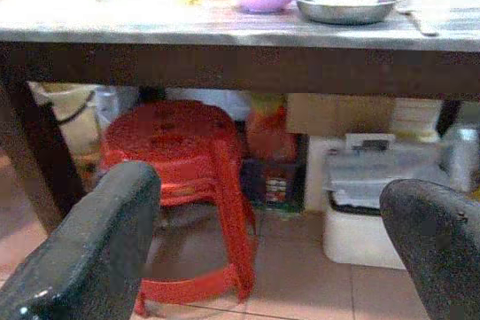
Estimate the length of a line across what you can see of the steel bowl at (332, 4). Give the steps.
Actual size ≈ 12.7 cm
Opposite edges: (296, 2), (392, 8)
Size in the image = √((392 - 296)² + (8 - 2)²) = 96 px
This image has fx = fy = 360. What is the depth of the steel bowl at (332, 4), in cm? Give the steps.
Depth = focal length × actual size / size in the image = 360 × 12.7 / 96 = 47.6 cm
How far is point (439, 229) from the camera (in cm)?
7.7
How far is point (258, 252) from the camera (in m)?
1.059
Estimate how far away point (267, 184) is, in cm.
117.6
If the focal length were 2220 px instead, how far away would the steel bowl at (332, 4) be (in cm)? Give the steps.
Depth = focal length × actual size / size in the image = 2220 × 12.7 / 96 = 293.7 cm
